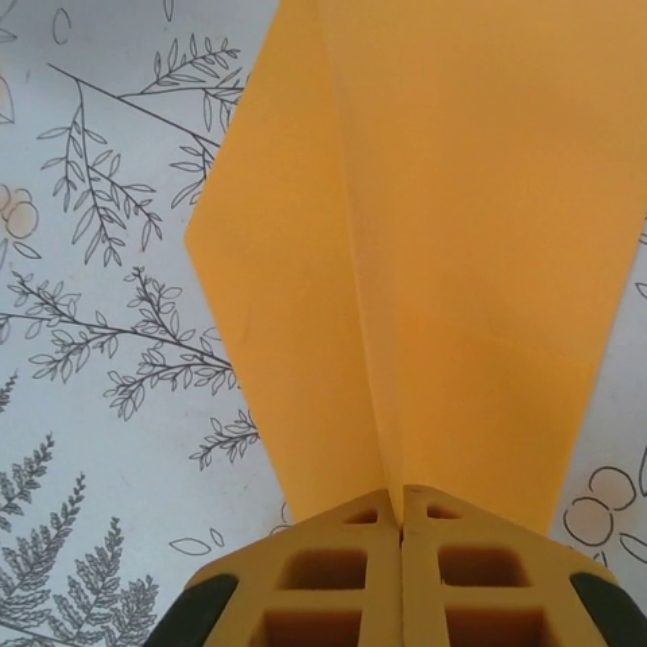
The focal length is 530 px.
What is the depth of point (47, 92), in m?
0.139
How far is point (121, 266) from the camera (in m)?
0.128
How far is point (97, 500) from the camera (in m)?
0.119
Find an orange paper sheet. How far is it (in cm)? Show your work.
Pixel: (414, 235)
Edges: (214, 167), (619, 294)
Apparent size = sqrt((619 - 214)^2 + (294 - 167)^2) = 424 px
True size: about 9.8 cm
Distance from the camera = focal length * true size / apparent size = 530 * 9.8 / 424 = 12.2 cm
